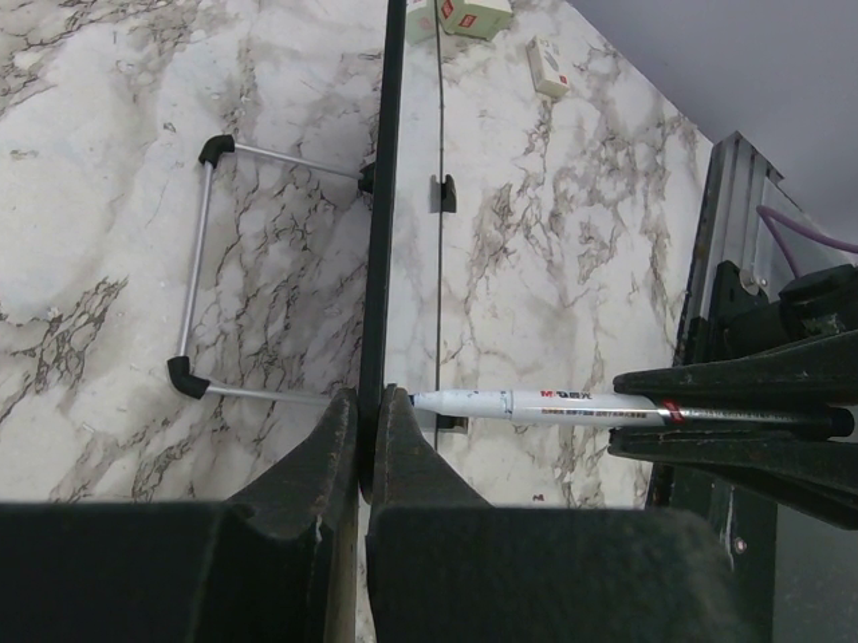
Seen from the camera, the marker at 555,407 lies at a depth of 17 cm.
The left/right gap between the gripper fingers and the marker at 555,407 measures 5 cm right.
